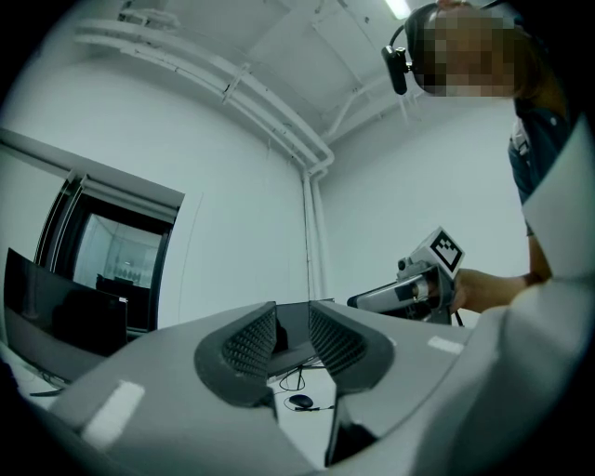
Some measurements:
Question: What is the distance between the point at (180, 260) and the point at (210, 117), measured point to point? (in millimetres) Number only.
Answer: 1276

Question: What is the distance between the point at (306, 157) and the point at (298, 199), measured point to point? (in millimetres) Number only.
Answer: 692

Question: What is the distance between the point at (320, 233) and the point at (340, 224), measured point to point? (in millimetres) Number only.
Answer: 254

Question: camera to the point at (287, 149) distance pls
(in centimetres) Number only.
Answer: 147

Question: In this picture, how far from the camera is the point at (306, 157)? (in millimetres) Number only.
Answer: 1749

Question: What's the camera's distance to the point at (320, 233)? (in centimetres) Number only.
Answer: 153

